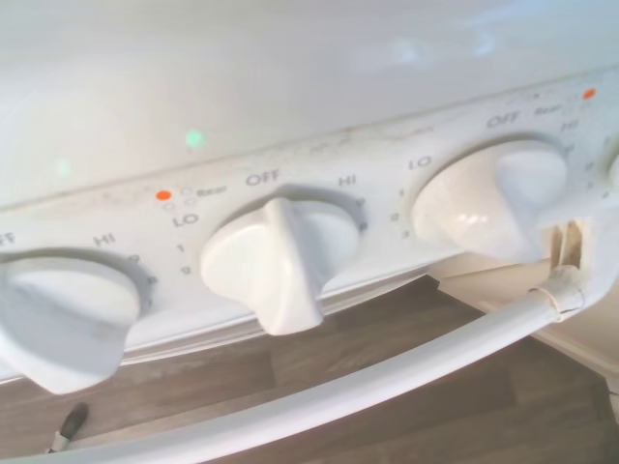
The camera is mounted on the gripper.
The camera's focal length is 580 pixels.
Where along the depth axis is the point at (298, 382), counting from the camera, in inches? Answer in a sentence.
The point at (298, 382) lies at roughly 40.9 inches from the camera.
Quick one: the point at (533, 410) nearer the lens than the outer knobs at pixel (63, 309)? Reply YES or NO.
NO.
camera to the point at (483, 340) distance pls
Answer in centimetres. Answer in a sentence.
The depth of the point at (483, 340) is 26.8 centimetres.
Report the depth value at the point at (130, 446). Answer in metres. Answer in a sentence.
The point at (130, 446) has a depth from the camera of 0.252 metres.
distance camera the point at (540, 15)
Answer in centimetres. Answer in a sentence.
The z-distance from the camera to the point at (540, 15) is 14.0 centimetres.
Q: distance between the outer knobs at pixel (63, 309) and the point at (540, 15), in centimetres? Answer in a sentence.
In the real scene, the outer knobs at pixel (63, 309) and the point at (540, 15) are separated by 14.6 centimetres, point to point.
